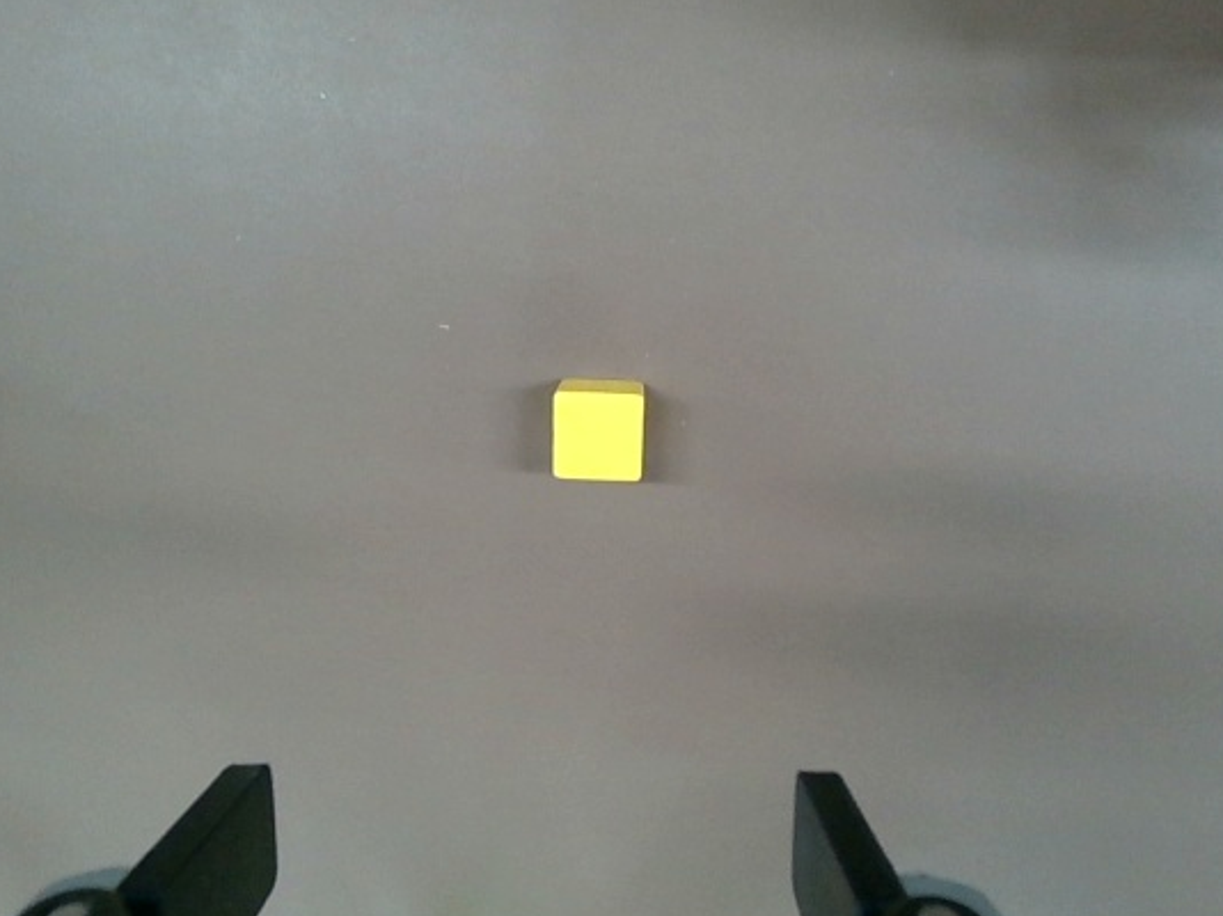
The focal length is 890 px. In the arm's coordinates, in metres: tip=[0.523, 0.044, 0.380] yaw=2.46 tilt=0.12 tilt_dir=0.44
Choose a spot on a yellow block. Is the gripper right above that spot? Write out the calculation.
Yellow block: pixel (598, 411)
Going straight down, the gripper lands at: (608, 441)
Error right in the picture ≈ -0.005 m
Error up in the picture ≈ 0.017 m
Picture right, in the arm's axes = (cos(yaw), sin(yaw)) = (cos(2.46), sin(2.46)) = (-0.777, 0.630)
Picture up, in the arm's axes = (-sin(yaw), cos(yaw)) = (-0.630, -0.777)
Move = error right · picture right + error up · picture up = -0.005 · (-0.777, 0.630) + 0.017 · (-0.630, -0.777) = (-0.007, -0.016) m
Target = tip + move = (0.523, 0.044) + (-0.007, -0.016) = (0.516, 0.028) m
Distance to move = √((-0.007)² + (-0.016)²) = 0.017 m
Lined up (within 0.02 m)? 0.017 < 0.02, so yes
